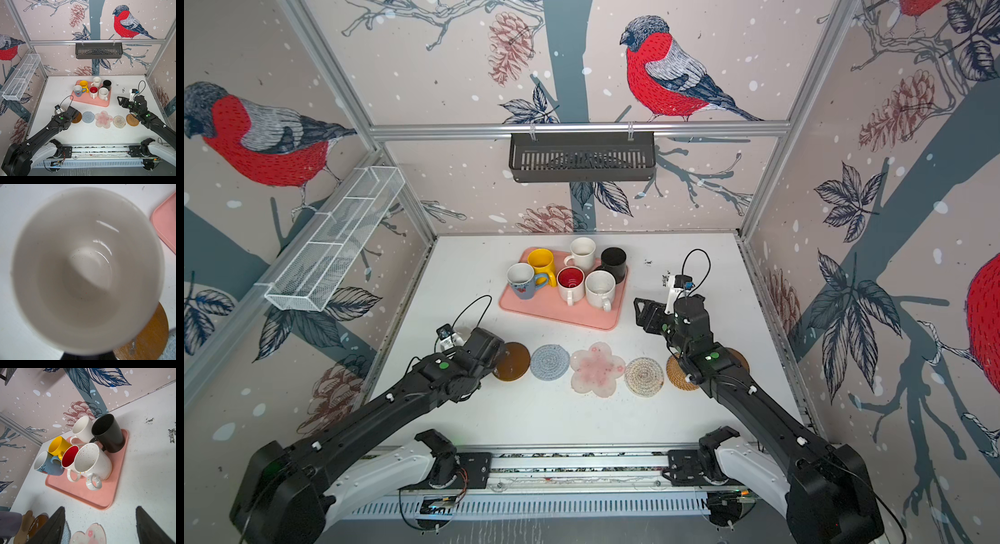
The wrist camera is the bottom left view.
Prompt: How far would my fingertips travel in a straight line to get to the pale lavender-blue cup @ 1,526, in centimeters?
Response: It measures 44.3 centimeters.

